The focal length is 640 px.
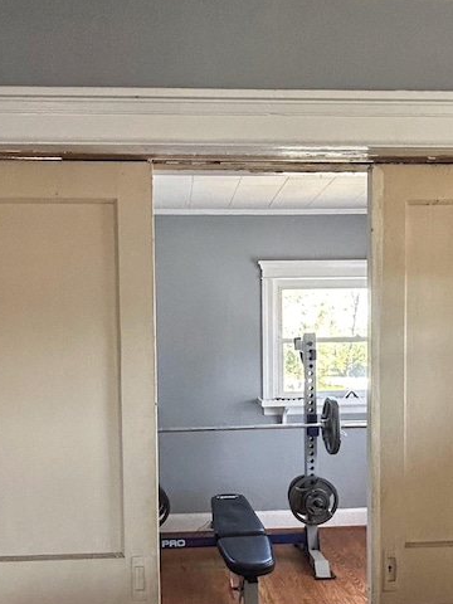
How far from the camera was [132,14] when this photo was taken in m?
1.83

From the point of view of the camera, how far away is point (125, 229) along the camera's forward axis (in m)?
1.91

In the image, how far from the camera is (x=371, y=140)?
1.87m

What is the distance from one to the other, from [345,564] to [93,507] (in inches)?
115

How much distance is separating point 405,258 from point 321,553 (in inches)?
118

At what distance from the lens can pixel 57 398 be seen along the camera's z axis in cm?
186

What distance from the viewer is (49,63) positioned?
1.80 metres

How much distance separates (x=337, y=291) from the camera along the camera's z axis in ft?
16.4

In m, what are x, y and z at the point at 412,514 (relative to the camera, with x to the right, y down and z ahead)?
(0.59, 0.67, 1.97)

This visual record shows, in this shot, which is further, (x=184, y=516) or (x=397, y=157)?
(x=184, y=516)

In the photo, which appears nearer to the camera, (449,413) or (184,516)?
(449,413)

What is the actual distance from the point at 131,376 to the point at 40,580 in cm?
67

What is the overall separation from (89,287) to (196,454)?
3113 mm

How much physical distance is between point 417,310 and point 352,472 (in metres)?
3.24

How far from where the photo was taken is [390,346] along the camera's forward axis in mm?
1982

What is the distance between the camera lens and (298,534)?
4.29m

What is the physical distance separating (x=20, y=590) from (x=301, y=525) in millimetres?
3361

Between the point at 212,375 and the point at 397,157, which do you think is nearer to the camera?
the point at 397,157

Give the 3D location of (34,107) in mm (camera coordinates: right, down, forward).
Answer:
(-510, -507, 1763)

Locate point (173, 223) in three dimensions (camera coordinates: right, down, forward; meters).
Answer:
(-0.40, -0.57, 4.88)

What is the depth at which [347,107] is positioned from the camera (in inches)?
73.2
